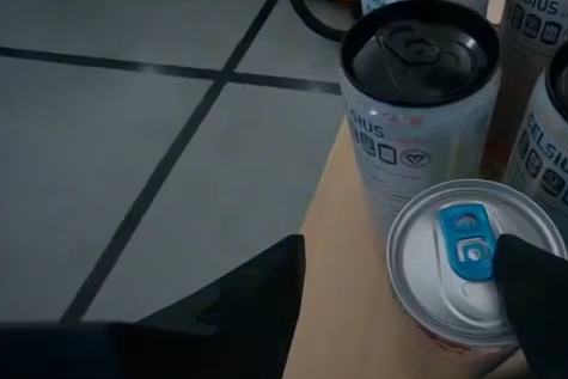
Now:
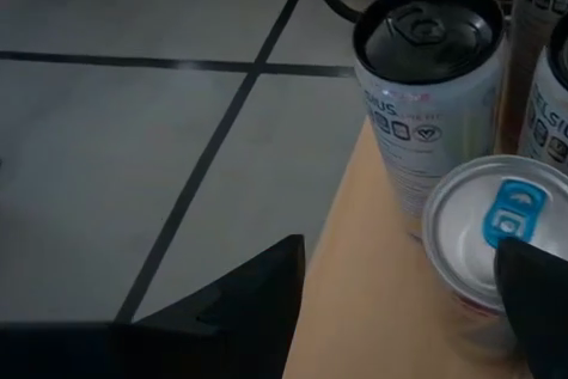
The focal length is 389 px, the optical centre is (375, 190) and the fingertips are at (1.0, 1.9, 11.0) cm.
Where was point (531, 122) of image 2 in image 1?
[523, 152]
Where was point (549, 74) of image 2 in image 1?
[548, 104]
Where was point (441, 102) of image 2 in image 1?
[433, 127]
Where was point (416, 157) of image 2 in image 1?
[402, 182]
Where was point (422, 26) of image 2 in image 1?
[416, 46]
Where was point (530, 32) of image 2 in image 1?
[518, 61]
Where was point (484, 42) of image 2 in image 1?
[480, 67]
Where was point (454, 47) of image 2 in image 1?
[449, 70]
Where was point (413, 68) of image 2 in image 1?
[404, 89]
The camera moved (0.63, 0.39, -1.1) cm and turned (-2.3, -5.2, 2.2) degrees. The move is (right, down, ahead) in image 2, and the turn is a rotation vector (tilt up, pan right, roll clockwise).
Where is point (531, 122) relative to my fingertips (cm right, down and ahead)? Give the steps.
Match in image 1: (523, 152)
Lens distortion: small
Without the rotation = (523, 152) rotated by (2.3, 5.2, -2.2) degrees = (564, 128)
Parallax in x = 564 - 531 = 33 px
Pixels from centre = 564 - 375 = 189 px
Depth = (focal length * move right - pixels from centre * move ahead) / parallax = (389 * 0.63 - 189 * (-1.1)) / 33 = (245.07 - (-207.9)) / 33 = 452.97 / 33 = 13.7 cm
Right of the camera = (x - centre x) * depth / focal length = (531 - 375) * 13.7 / 389 = 5.5 cm
Down from the camera = (y - centre y) * depth / focal length = (122 - 190) * 13.7 / 389 = -2.4 cm
Offset = (right, down, depth) - fingertips = (5.5, -2.4, 13.7) - (1.0, 1.9, 11.0) = (4.5, -4.3, 2.7) cm
Between the fingers? no
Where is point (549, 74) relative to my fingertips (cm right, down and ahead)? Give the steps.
Match in image 1: (548, 104)
Lens distortion: small
Without the rotation = (548, 104) rotated by (2.3, 5.2, -2.2) degrees = (590, 75)
Parallax in x = 590 - 549 = 41 px
Pixels from centre = 590 - 375 = 215 px
Depth = (focal length * move right - pixels from centre * move ahead) / parallax = (389 * 0.63 - 215 * (-1.1)) / 41 = (245.07 - (-236.5)) / 41 = 481.57 / 41 = 11.7 cm
Right of the camera = (x - centre x) * depth / focal length = (549 - 375) * 11.7 / 389 = 5.2 cm
Down from the camera = (y - centre y) * depth / focal length = (74 - 190) * 11.7 / 389 = -3.5 cm
Offset = (right, down, depth) - fingertips = (5.2, -3.5, 11.7) - (1.0, 1.9, 11.0) = (4.2, -5.4, 0.7) cm
Between the fingers? no
